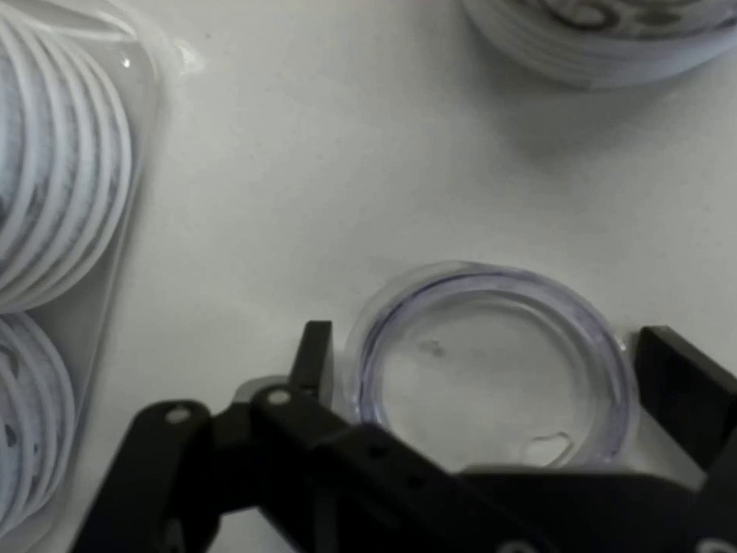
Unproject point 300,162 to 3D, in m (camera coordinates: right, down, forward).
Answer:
(-0.020, -0.034, 0.166)

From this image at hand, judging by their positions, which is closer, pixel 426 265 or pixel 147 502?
pixel 147 502

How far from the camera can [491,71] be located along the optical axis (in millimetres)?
151

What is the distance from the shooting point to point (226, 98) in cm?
16.8

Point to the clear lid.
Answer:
(478, 376)

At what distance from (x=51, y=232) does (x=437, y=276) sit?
4.07 inches

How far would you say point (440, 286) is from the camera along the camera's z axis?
0.16 m

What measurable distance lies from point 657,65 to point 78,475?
0.715ft

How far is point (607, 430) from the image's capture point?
159 mm

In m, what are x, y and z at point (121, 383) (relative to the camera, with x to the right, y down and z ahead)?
(-0.083, 0.036, 0.191)

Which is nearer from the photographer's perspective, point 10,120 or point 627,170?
point 10,120

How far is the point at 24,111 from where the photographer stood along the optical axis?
128mm

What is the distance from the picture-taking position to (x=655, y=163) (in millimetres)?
147

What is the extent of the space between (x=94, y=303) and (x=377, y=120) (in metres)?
0.11

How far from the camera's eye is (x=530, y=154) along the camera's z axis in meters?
0.15

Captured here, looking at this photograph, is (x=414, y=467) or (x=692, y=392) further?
(x=692, y=392)

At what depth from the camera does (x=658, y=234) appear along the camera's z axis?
14.9 cm

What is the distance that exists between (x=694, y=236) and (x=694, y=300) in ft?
0.06
